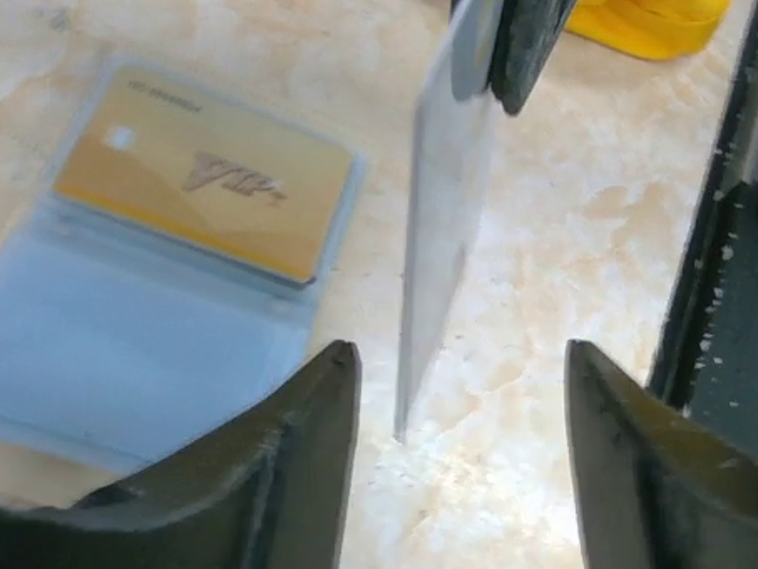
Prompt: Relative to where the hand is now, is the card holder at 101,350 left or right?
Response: left

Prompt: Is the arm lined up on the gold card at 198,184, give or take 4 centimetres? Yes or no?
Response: no

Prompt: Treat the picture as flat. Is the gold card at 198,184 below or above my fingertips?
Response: above

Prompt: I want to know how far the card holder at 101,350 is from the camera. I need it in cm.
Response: 21.3 centimetres

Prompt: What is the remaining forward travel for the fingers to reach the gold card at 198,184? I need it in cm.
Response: 9.7 centimetres

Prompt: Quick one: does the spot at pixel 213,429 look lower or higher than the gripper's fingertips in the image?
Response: lower

